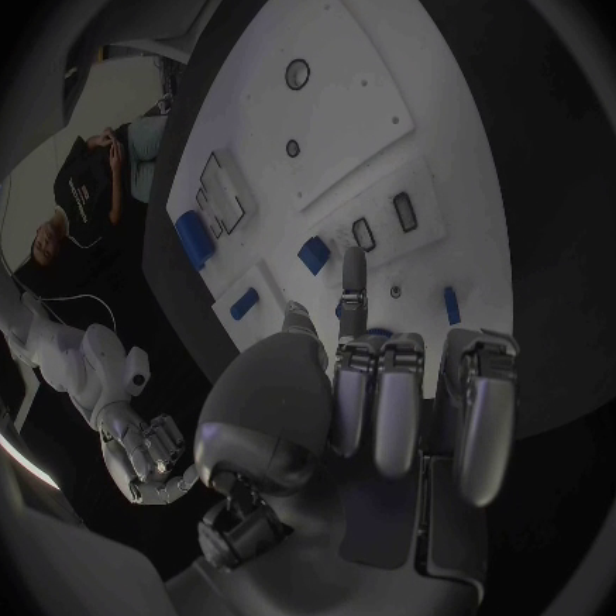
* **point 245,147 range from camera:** 0.156 m.
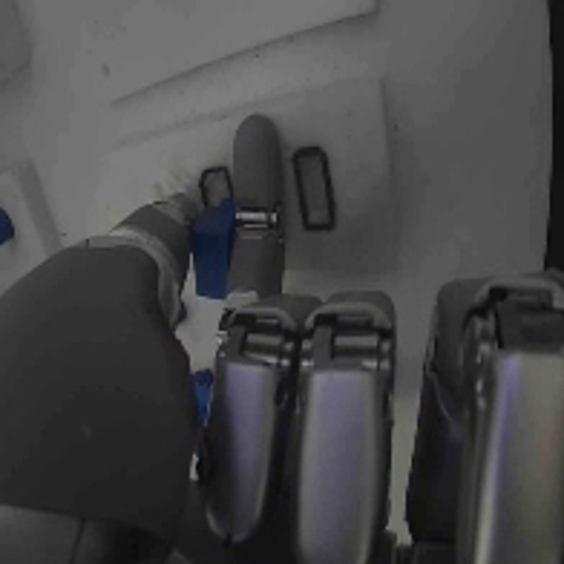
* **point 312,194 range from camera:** 0.123 m.
